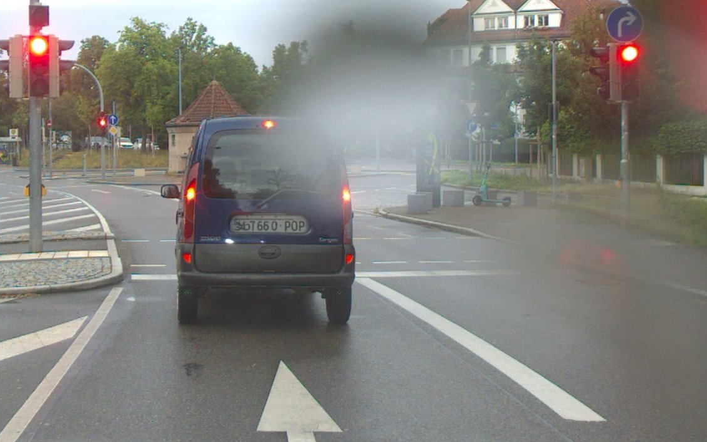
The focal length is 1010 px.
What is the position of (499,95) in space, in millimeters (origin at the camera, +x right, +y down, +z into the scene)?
(7154, -5888, 50106)

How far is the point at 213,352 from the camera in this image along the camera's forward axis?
7.85 m

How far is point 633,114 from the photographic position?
42340 mm

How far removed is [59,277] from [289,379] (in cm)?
411

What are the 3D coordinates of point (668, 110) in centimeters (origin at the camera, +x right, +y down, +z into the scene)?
(1263, -426, 4150)

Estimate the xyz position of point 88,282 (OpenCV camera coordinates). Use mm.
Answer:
(-3006, 671, 11284)

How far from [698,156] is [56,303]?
34.6m

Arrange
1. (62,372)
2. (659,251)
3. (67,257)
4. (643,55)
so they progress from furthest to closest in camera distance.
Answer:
(643,55) > (659,251) > (67,257) > (62,372)

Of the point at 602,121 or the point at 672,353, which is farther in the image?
the point at 602,121

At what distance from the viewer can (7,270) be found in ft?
40.7

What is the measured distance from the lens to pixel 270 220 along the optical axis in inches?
344

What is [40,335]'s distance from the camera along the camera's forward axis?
853 centimetres

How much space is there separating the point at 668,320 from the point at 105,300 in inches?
220

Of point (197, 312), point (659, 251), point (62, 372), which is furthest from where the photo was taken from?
point (659, 251)

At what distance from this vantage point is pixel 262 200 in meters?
8.73

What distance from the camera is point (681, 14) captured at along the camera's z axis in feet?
58.2

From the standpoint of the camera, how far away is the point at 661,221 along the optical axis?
775 inches

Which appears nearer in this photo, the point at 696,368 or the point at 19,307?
the point at 696,368

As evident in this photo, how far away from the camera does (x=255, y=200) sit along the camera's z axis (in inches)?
343

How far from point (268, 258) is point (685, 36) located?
12.6 m

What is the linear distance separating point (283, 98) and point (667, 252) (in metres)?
64.1

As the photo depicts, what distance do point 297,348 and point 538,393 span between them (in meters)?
2.14

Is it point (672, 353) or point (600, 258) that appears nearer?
point (672, 353)
